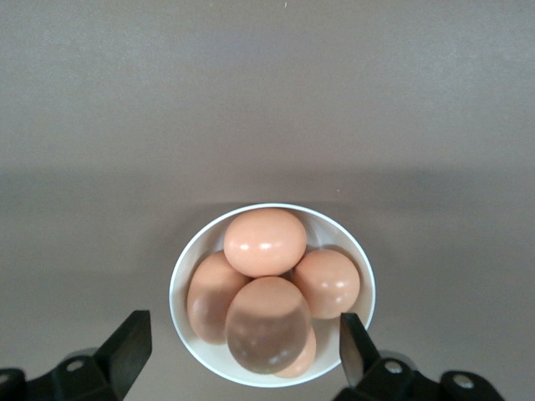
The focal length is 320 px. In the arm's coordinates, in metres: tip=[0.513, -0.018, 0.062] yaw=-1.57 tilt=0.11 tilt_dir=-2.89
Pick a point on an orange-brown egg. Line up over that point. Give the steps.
Orange-brown egg: pixel (216, 281)
Going straight down, the gripper lands at: (249, 300)
Offset right in the picture ≈ -0.021 m
Offset up in the picture ≈ 0.002 m
Picture right, in the arm's axes = (cos(yaw), sin(yaw)) = (cos(-1.57), sin(-1.57)) = (0.001, -1.000)
Picture up, in the arm's axes = (-sin(yaw), cos(yaw)) = (1.000, 0.001)
Move = offset right × picture right + offset up × picture up = -0.021 × (0.001, -1.000) + 0.002 × (1.000, 0.001) = (0.002, 0.021) m
Target = tip + move = (0.513, -0.018) + (0.002, 0.021) = (0.515, 0.003) m
Distance to move = √(0.002² + 0.021²) = 0.021 m
Lined up already (within 0.02 m)? 0.021 ≥ 0.02, so no
